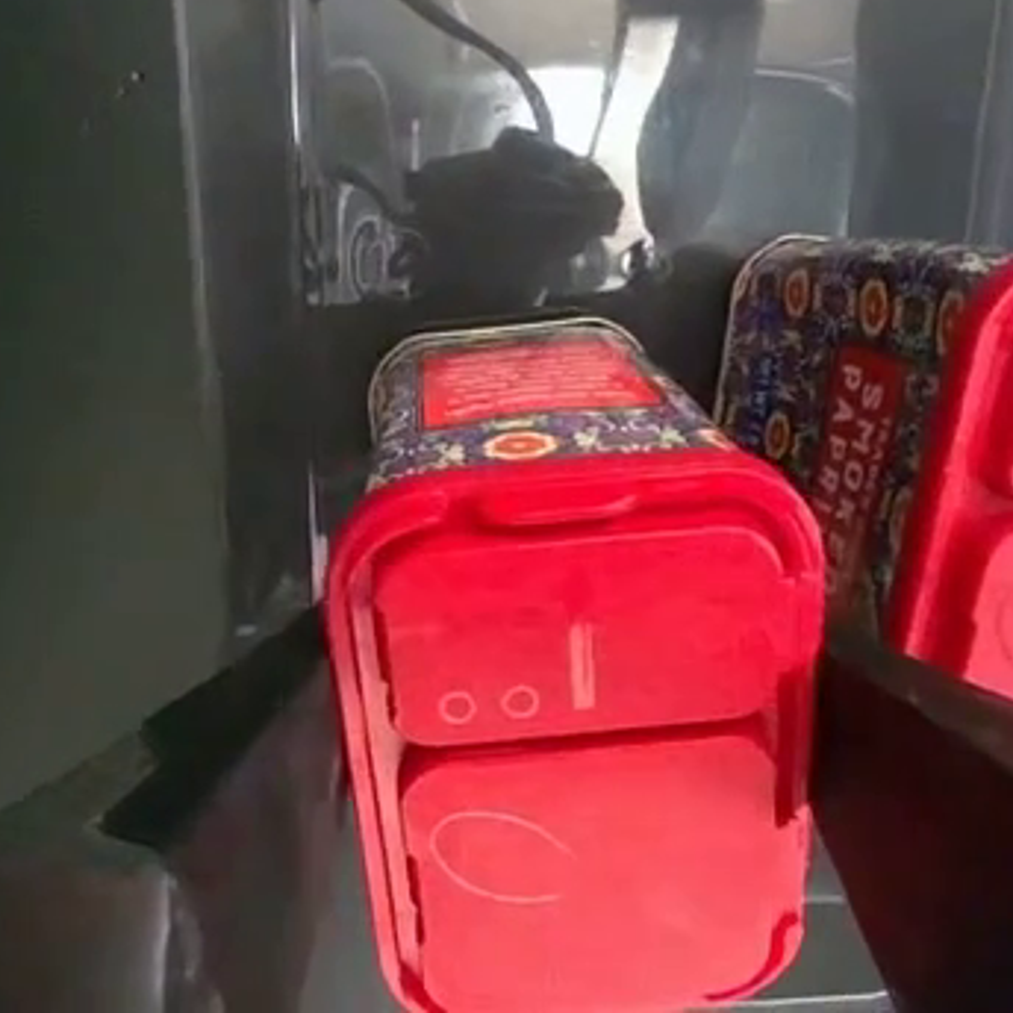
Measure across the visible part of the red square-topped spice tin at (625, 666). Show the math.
Physical size ≈ 4.2 cm
Endpoints: (334, 666), (814, 666)
Size in the image = 814 − 334 = 480 px
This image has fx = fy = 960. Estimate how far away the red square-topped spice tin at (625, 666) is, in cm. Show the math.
Depth = focal length × physical size ÷ size in the image = 960 × 4.2 ÷ 480 = 8.4 cm
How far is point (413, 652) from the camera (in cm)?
8.0
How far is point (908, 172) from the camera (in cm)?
17.3
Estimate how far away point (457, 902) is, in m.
0.087
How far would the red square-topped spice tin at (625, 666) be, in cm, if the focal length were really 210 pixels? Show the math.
Depth = focal length × physical size ÷ size in the image = 210 × 4.2 ÷ 480 = 1.8 cm
